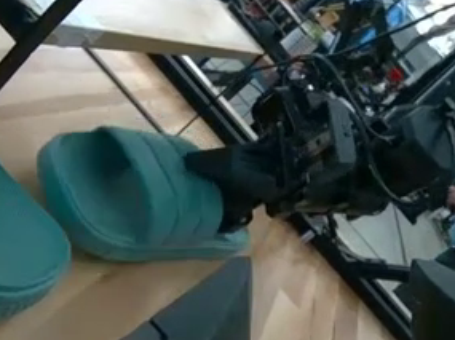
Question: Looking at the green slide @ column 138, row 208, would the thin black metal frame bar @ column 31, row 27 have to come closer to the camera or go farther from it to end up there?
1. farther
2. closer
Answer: 1.

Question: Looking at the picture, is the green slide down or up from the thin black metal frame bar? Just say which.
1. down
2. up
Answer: 1.

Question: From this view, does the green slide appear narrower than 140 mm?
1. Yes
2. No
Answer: 1.

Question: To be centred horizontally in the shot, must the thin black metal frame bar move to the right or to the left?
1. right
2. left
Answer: 1.

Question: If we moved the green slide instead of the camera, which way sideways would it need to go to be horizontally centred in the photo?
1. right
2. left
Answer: 1.

